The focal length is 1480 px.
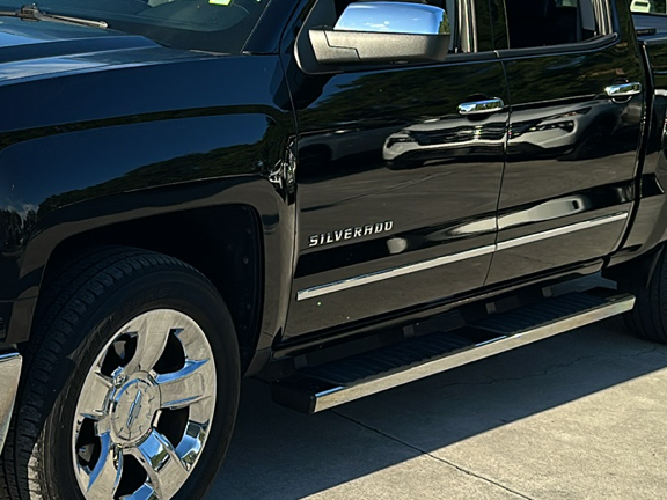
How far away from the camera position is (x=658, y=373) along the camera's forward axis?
6.76 m

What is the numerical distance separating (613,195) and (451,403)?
41.3 inches

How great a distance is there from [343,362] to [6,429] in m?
1.69

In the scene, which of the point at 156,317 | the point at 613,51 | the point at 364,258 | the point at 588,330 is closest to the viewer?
the point at 156,317

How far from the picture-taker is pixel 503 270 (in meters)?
5.57

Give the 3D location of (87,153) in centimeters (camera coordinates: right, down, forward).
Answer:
(-62, -25, 373)

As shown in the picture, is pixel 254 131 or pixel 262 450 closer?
pixel 254 131

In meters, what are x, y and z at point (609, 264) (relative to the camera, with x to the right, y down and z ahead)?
(1.13, 0.06, 6.39)

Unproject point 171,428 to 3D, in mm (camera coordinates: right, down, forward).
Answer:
(-462, 511, 4240)

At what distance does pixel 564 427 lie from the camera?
5.84 meters

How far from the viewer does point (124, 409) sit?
403cm

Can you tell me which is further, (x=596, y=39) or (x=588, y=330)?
(x=588, y=330)

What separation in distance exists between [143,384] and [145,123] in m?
0.72

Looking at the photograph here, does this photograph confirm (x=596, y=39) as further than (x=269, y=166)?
Yes

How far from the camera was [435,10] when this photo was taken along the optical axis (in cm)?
446

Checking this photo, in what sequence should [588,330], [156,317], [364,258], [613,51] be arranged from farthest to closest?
[588,330]
[613,51]
[364,258]
[156,317]

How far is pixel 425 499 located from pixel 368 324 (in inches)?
23.4

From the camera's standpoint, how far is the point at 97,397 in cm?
392

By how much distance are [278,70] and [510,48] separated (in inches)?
52.0

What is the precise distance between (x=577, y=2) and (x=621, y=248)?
3.42 ft

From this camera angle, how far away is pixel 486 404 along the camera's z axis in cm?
603

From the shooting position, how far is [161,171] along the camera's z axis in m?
3.94

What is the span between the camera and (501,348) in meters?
5.53
